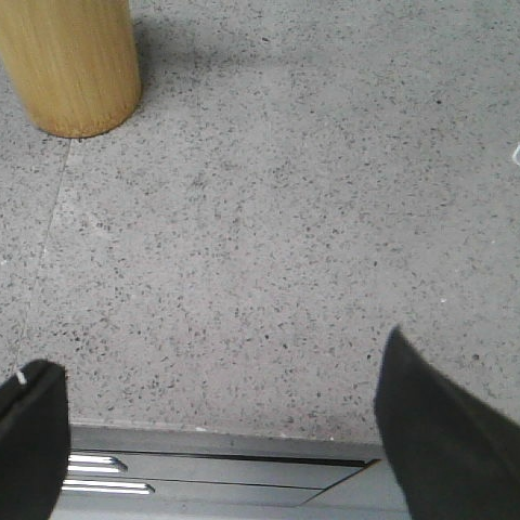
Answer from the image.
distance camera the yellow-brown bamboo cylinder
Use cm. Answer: 28.5
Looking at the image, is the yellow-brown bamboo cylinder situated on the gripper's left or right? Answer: left
